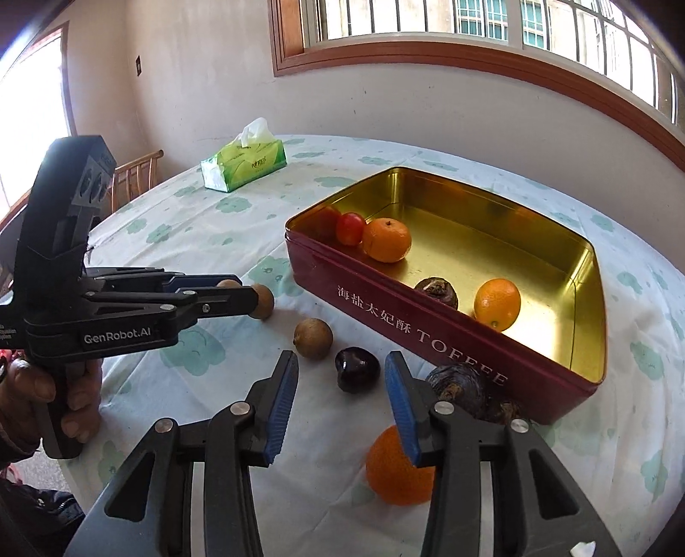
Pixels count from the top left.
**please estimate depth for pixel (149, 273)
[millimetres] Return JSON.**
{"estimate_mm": 158}

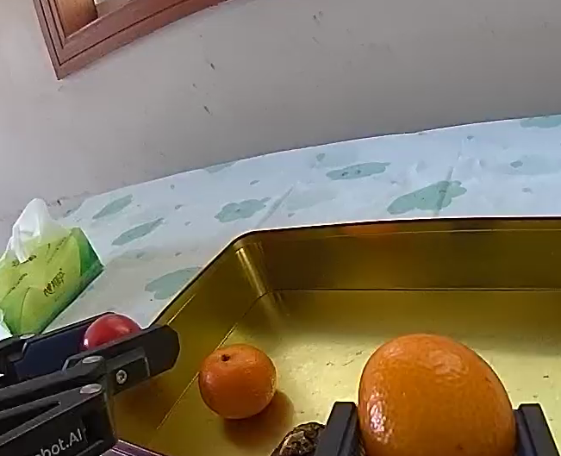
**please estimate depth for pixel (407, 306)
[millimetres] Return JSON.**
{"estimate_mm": 310}

